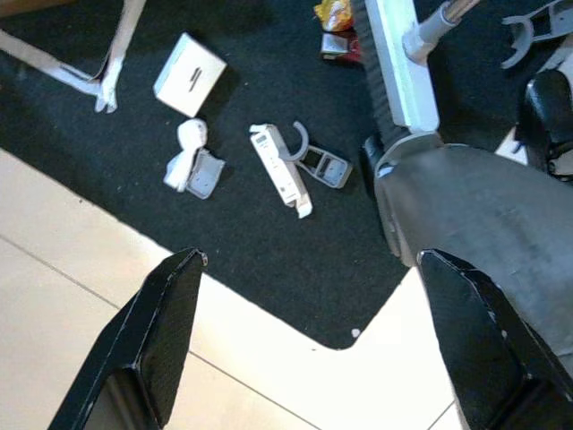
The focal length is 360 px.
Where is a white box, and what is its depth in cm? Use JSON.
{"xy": [190, 74], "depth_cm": 54.9}
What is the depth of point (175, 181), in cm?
64.0
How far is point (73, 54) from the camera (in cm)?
62.7
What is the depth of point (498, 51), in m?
0.549
